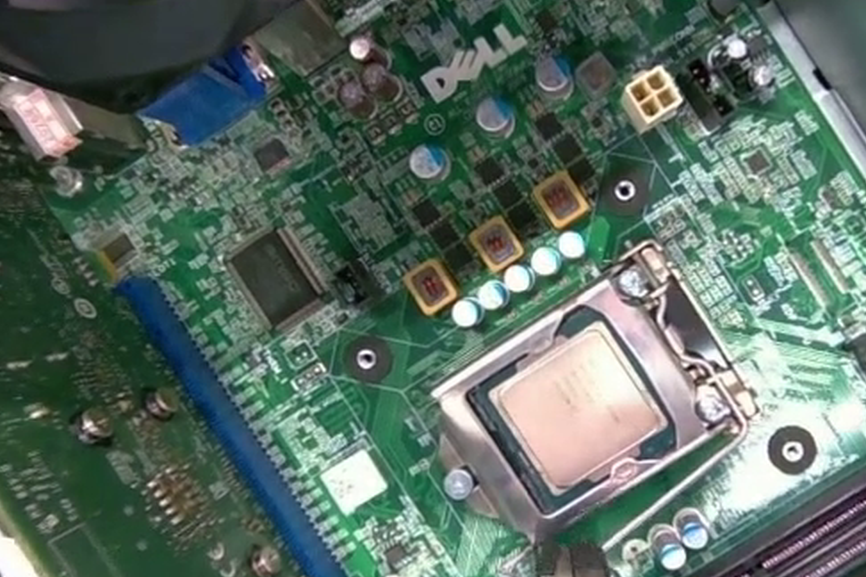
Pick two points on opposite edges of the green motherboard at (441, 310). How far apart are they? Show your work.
Actual size ≈ 18.0 cm
Opposite edges: (8, 526), (824, 121)
Size in the image = sqrt((824 - 8)^2 + (526 - 121)^2) = 911 px
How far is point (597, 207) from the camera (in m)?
0.17
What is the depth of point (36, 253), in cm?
14.4
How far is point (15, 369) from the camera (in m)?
0.12
